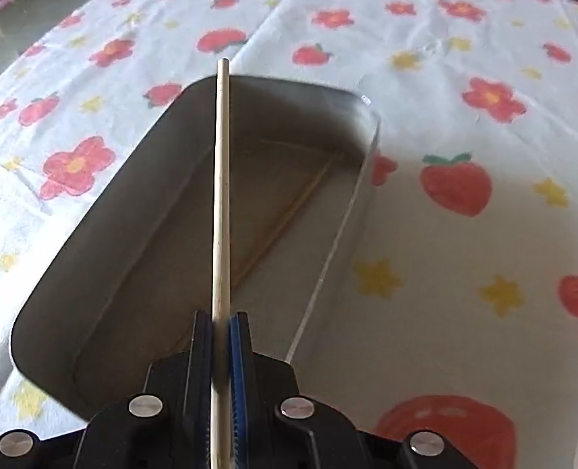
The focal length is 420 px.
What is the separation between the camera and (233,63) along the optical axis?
352 millimetres

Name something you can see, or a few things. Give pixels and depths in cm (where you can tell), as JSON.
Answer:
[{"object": "metal tray", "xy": [358, 187], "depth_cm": 18.6}, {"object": "pale chopstick", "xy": [221, 201]}]

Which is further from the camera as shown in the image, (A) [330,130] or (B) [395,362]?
(A) [330,130]

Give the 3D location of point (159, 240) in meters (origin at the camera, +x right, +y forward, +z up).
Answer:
(-0.078, 0.243, -0.004)

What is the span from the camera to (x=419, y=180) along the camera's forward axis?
0.256 meters

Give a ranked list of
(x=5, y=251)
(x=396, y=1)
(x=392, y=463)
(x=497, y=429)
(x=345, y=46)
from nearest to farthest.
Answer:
(x=392, y=463), (x=497, y=429), (x=5, y=251), (x=345, y=46), (x=396, y=1)

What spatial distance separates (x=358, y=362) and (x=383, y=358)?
1.2 centimetres

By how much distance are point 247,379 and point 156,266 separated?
15.9cm

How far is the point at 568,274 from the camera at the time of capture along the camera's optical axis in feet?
0.682

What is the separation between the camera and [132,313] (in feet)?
0.708

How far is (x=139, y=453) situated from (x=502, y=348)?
0.186 m

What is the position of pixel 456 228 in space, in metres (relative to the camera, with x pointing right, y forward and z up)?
(0.100, 0.233, 0.003)

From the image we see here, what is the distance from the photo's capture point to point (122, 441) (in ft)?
0.218

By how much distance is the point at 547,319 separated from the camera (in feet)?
0.640

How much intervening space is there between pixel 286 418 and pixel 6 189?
322 millimetres

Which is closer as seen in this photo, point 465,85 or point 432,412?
point 432,412

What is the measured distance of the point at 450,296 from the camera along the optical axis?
0.210m

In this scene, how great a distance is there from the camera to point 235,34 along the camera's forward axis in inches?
15.21
